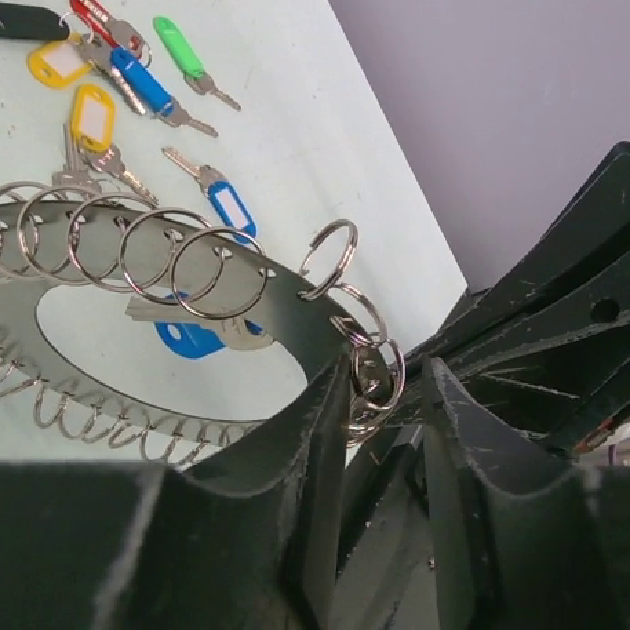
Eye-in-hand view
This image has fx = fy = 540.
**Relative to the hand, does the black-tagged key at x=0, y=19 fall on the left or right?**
left

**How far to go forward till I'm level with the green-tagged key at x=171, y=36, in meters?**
0.318 m

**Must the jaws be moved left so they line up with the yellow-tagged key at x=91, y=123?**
yep

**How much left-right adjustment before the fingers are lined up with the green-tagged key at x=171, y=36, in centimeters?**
left 15.6 cm

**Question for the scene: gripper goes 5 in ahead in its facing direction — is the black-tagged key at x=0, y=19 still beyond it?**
yep

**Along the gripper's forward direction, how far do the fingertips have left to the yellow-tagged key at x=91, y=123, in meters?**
0.197 m

